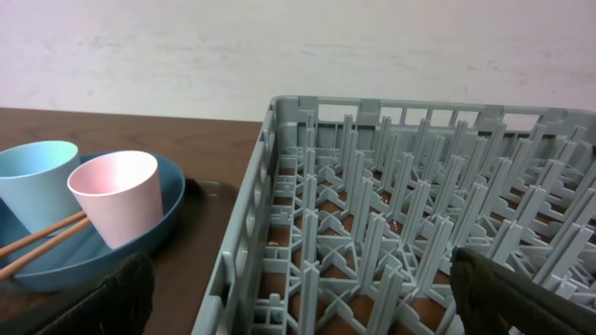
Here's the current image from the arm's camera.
On which side, left or right, of the fingers is the blue plate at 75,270?
A: right B: left
Answer: B: left
In this wrist-cam shot, is the wooden chopstick at 47,245 on the left or the right side of the fingers?
A: left B: right
Answer: A: left
Advance the TCP 53 millimetres along its approach direction: would it remain short of the wooden chopstick at 47,245?
A: No B: Yes
Answer: B: Yes
From where this photo was taken, how far away is the blue plate?
A: 237 millimetres B: 121 millimetres
Answer: A: 237 millimetres
